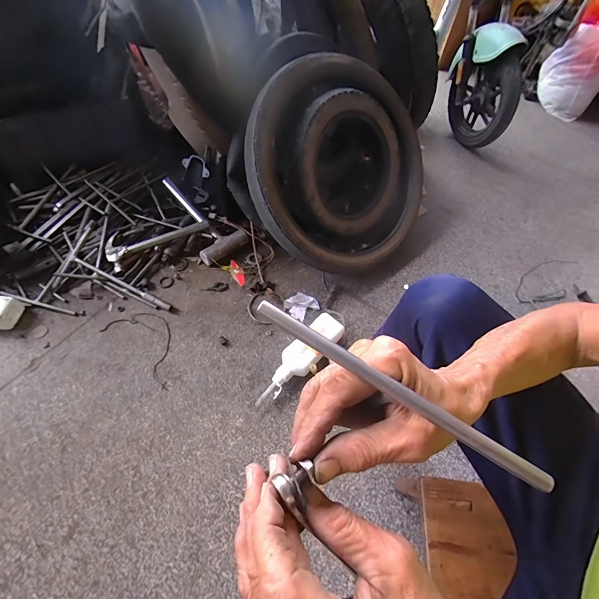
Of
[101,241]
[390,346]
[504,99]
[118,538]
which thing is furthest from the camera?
[504,99]

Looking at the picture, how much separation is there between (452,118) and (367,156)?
0.910 meters

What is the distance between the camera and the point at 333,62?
0.827 metres

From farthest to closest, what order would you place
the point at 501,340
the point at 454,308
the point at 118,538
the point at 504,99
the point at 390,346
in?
1. the point at 504,99
2. the point at 118,538
3. the point at 454,308
4. the point at 501,340
5. the point at 390,346

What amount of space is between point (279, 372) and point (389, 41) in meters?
0.997

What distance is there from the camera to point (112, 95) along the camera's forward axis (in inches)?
37.95

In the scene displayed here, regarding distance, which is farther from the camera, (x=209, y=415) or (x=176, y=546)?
(x=209, y=415)

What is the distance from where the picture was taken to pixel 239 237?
3.104 ft

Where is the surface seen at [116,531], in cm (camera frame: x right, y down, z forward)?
(-33.7, 42.7, 58.6)

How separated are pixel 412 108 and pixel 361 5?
0.322 meters

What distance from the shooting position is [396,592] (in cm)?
15.3

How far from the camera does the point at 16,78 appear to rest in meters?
0.893

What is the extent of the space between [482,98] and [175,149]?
4.202 ft

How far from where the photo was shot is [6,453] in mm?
645

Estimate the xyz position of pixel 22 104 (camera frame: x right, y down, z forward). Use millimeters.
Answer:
(-813, -572, 933)

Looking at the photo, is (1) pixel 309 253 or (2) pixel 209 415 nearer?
(2) pixel 209 415

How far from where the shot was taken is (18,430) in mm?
670

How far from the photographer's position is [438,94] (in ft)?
5.335

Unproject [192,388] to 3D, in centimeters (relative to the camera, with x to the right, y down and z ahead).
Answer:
(-24.8, 20.8, 73.9)

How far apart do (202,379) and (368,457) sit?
0.643 metres

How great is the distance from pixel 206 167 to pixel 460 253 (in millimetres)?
878

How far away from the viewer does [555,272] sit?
107.1 centimetres

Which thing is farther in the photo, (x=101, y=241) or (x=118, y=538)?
(x=101, y=241)
